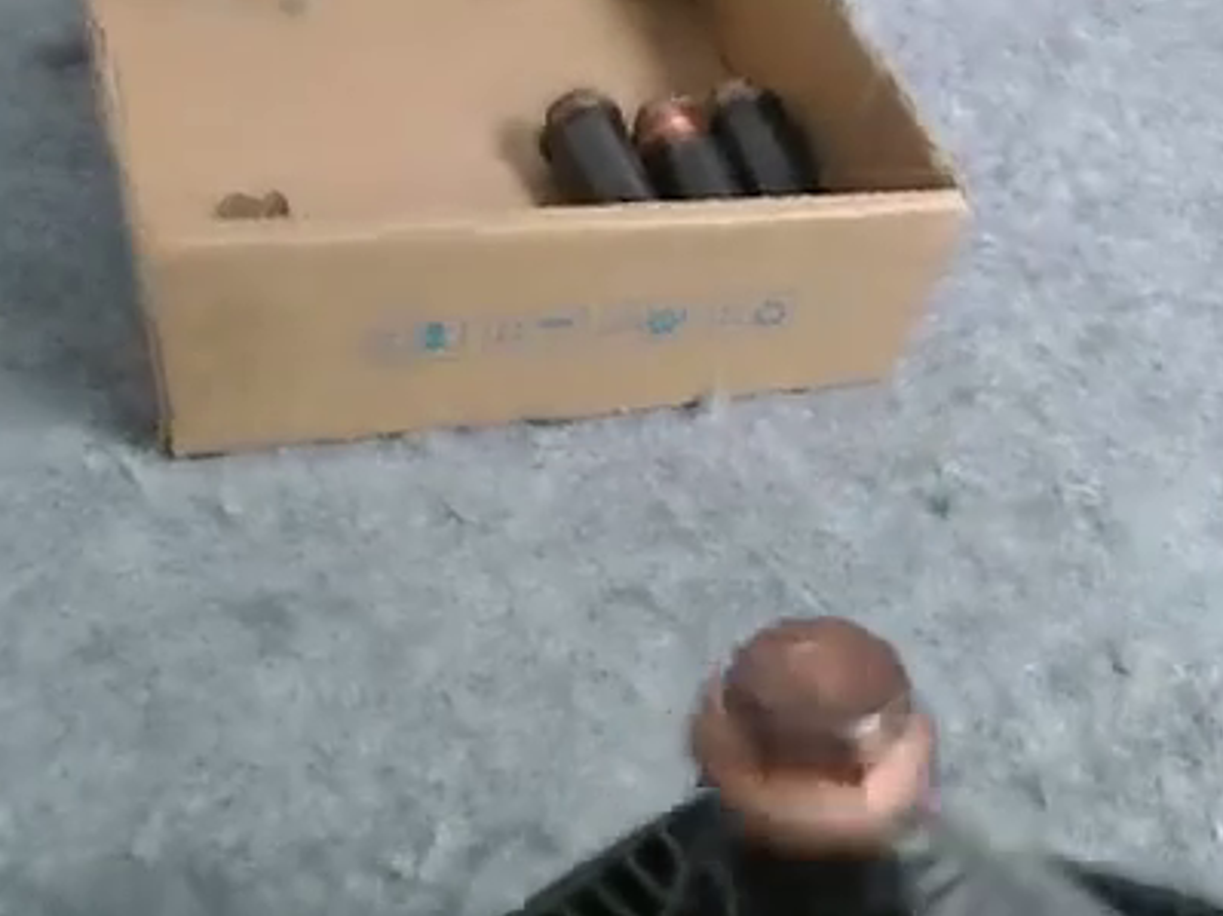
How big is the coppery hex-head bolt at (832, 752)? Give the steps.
Actual size ≈ 2.1 cm
Opposite edges: (736, 656), (903, 823)
Size in the image = √((903 − 736)² + (823 − 656)²) = 236 px
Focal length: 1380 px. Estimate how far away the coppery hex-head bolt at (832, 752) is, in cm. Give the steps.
Distance from the camera = focal length × actual size ÷ size in the image = 1380 × 2.1 ÷ 236 = 12.3 cm
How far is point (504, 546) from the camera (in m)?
0.265
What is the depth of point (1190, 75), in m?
0.419
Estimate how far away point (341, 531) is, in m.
0.259
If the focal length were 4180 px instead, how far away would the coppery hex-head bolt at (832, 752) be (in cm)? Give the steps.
Distance from the camera = focal length × actual size ÷ size in the image = 4180 × 2.1 ÷ 236 = 37.2 cm
